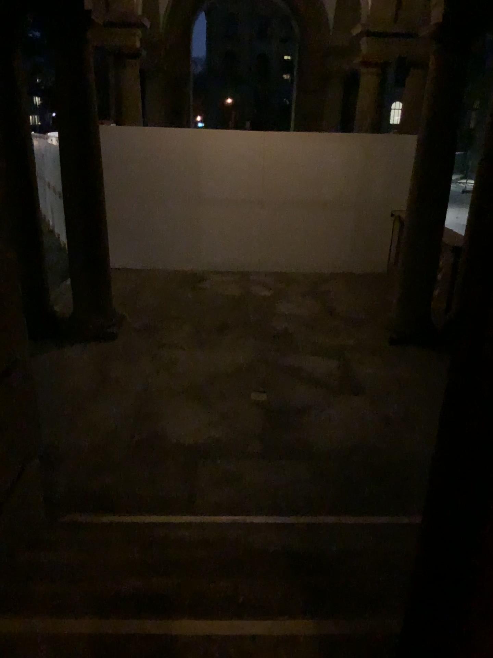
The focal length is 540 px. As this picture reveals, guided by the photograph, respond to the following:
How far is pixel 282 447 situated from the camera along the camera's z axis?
4086 mm

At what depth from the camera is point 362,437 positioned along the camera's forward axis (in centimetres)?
423

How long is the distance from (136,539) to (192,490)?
863 mm

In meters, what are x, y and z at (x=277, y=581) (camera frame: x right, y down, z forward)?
(0.13, 1.03, 2.17)

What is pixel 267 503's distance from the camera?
3.41 metres

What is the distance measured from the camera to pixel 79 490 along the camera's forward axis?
3465mm

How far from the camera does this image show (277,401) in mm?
4738

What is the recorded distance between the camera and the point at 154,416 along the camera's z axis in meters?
4.44

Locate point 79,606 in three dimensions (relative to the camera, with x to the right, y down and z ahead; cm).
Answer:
(-58, 100, 191)

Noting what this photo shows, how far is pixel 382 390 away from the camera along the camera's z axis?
195 inches

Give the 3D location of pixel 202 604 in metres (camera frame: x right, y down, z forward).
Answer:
(-0.15, 1.00, 1.92)

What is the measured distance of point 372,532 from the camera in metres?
2.94

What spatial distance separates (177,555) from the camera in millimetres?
2475

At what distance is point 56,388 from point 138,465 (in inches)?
57.0
